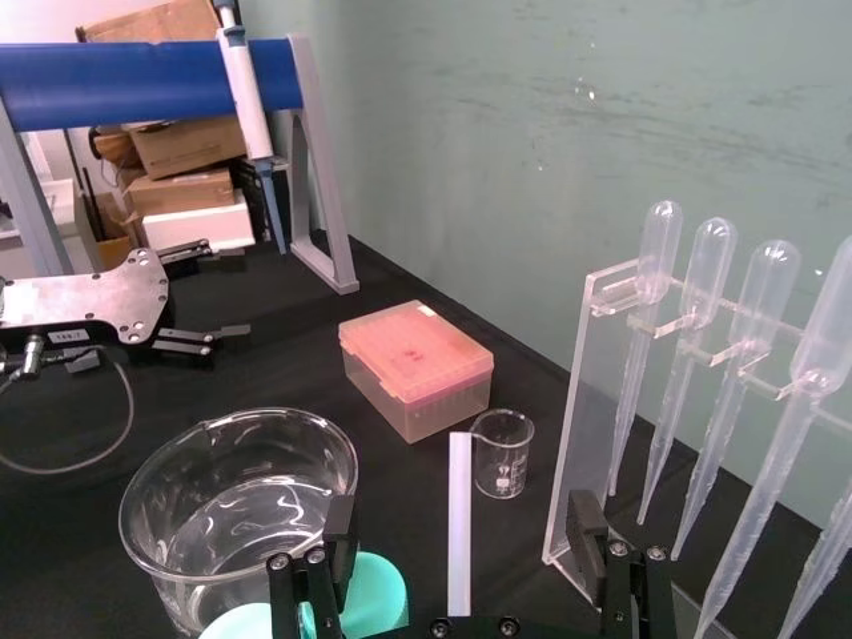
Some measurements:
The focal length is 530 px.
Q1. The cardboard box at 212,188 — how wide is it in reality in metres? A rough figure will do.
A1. 0.10 metres

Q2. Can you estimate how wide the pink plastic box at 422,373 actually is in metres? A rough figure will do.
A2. 0.12 metres

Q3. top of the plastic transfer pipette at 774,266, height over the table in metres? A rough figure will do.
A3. 0.22 metres

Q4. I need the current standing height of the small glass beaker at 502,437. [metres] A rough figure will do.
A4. 0.05 metres

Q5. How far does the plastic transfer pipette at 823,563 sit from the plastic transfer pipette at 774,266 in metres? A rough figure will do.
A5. 0.11 metres

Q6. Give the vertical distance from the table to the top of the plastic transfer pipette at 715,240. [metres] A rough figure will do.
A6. 0.22 metres

